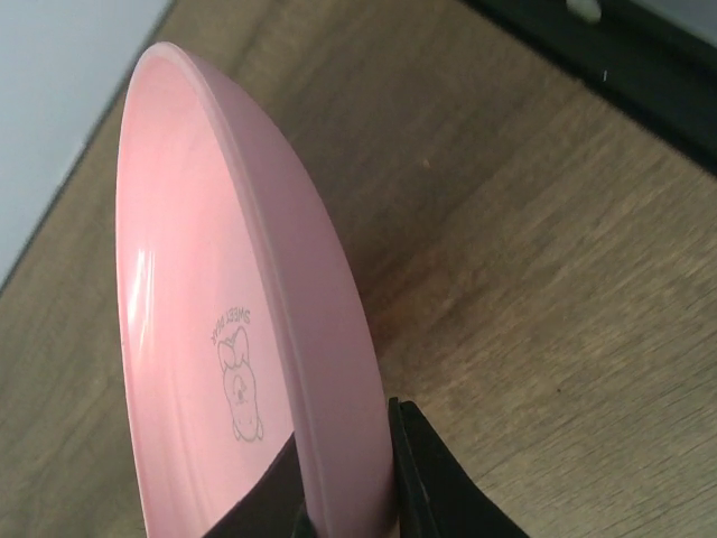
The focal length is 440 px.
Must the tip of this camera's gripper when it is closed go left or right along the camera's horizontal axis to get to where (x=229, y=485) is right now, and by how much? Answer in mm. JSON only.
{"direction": "left", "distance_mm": 50}

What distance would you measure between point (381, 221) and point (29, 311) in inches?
13.70

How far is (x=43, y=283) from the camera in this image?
378 mm

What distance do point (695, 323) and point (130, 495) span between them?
0.346 metres

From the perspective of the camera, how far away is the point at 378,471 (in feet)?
0.218

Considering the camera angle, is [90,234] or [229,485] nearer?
[229,485]

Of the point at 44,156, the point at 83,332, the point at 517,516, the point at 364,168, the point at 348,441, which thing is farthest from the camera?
the point at 44,156

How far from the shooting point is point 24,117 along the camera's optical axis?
0.350m

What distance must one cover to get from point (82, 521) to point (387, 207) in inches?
12.96

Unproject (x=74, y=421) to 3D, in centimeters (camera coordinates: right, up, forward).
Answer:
(-22.2, -12.1, 34.0)

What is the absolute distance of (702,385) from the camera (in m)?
0.158

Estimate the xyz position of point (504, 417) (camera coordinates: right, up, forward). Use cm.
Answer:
(6.5, -6.5, 19.0)

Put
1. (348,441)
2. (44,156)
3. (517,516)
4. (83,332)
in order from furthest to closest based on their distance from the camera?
1. (44,156)
2. (83,332)
3. (517,516)
4. (348,441)

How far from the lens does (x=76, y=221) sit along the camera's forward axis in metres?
0.360

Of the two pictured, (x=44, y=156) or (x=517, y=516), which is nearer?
(x=517, y=516)

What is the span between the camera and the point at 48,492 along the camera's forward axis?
1.145 feet

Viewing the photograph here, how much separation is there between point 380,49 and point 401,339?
6.03 inches

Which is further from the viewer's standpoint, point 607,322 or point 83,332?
point 83,332

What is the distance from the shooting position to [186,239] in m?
0.176

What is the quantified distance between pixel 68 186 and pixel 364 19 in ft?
0.953

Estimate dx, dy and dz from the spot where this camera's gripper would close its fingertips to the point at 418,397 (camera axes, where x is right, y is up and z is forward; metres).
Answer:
(0.028, -0.027, 0.114)

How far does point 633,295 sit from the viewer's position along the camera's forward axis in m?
0.170

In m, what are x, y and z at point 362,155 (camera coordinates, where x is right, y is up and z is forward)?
(0.003, 0.061, 0.233)

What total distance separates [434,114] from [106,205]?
26.7 centimetres

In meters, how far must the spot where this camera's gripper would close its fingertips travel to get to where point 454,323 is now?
0.117

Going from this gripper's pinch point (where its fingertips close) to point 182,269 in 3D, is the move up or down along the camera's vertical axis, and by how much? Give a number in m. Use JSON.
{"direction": "up", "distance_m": 0.034}

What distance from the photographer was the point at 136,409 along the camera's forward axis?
0.654 ft
